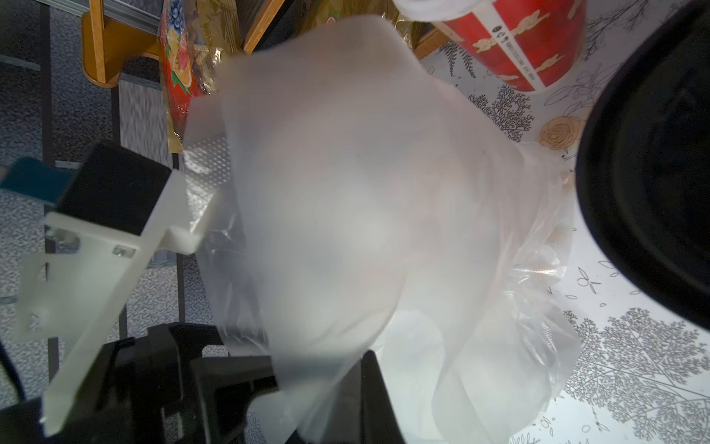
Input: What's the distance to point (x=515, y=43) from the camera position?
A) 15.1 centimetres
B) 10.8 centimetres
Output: A
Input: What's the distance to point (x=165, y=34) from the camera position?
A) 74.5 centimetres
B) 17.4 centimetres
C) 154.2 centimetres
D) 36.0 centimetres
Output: D
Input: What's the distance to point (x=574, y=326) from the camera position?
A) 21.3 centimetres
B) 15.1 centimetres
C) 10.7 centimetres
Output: A
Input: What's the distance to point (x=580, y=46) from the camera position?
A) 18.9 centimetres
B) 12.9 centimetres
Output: A
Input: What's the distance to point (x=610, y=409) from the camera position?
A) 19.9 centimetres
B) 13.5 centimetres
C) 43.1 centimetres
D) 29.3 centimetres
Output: A
